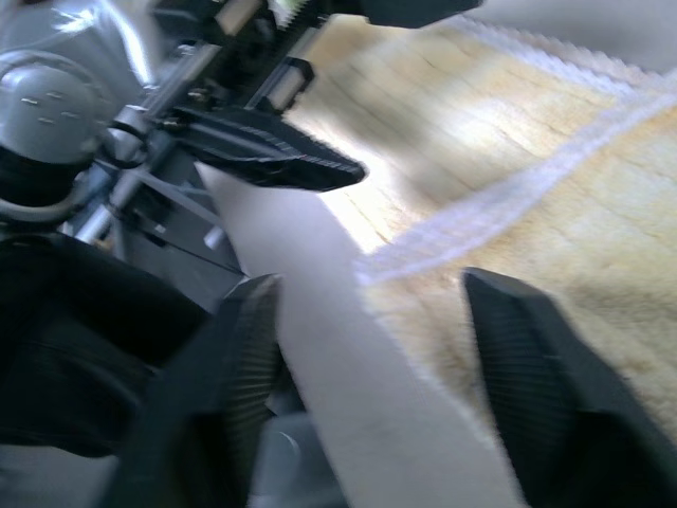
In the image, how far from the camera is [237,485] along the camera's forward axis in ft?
0.218

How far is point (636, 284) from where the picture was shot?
10.6cm

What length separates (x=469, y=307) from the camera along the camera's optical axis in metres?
0.099

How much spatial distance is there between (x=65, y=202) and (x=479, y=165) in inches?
9.29

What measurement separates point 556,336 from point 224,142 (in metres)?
0.104

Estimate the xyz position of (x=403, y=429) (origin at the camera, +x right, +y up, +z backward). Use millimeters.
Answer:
(24, -60, -140)

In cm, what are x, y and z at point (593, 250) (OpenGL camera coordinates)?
(7.4, 0.1, -11.7)

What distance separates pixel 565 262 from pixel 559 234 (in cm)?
1.0

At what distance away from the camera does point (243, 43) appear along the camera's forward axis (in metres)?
0.156

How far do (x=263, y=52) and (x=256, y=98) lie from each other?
19mm

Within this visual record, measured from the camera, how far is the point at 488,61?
185 mm

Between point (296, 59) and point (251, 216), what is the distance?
0.125 meters

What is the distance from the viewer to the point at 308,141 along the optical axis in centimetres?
11.9

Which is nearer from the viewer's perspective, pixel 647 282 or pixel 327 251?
pixel 647 282

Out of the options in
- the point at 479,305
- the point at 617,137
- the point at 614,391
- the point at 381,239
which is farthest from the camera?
the point at 381,239

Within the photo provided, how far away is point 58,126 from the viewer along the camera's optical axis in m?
0.196

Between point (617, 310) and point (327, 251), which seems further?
point (327, 251)

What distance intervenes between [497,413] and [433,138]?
0.432ft

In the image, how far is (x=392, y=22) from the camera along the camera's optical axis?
16.0cm

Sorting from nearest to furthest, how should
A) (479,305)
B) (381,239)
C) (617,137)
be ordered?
(479,305), (617,137), (381,239)

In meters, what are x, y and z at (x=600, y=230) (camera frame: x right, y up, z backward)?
(0.077, 0.006, -0.119)

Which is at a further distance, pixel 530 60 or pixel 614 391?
pixel 530 60

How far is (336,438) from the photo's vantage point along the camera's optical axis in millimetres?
158
